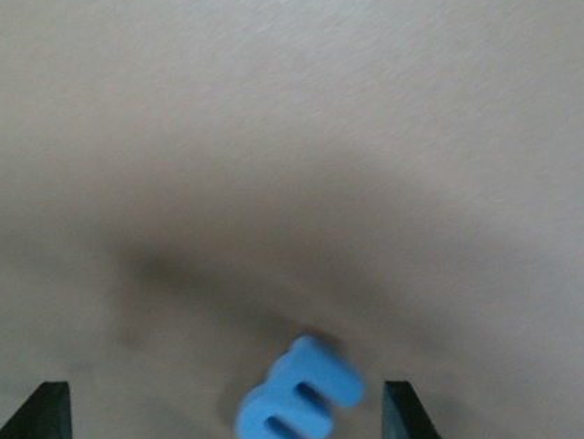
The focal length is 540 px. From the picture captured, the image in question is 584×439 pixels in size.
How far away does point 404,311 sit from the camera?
0.522ft

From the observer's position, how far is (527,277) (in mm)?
158

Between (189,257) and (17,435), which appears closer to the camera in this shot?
(17,435)

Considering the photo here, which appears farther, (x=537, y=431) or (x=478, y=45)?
(x=537, y=431)

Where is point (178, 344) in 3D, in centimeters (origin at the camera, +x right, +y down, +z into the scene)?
(-3.4, 3.7, 16.0)

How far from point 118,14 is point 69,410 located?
0.109m

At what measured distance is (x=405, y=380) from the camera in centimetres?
16.4

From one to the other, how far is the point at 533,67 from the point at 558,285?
0.062m

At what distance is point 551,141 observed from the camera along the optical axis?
0.149 m

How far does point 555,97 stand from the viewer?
14.7 cm

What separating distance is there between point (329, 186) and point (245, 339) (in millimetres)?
51

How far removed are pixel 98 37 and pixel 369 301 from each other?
4.13 inches

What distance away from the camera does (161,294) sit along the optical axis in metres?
0.157

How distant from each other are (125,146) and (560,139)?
11.9cm

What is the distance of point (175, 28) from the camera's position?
0.460 feet

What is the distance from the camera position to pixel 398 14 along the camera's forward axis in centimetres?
14.1

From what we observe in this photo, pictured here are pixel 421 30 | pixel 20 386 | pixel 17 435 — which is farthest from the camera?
pixel 20 386

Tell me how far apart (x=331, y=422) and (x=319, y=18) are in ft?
0.369

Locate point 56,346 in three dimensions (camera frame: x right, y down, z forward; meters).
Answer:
(-0.070, 0.038, 0.160)

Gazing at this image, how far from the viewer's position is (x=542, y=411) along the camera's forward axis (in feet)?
0.549

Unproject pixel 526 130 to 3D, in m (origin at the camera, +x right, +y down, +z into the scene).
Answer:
(0.063, -0.024, 0.148)

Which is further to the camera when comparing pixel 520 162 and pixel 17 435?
pixel 520 162

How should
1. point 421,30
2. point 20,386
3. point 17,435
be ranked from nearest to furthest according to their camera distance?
point 17,435, point 421,30, point 20,386
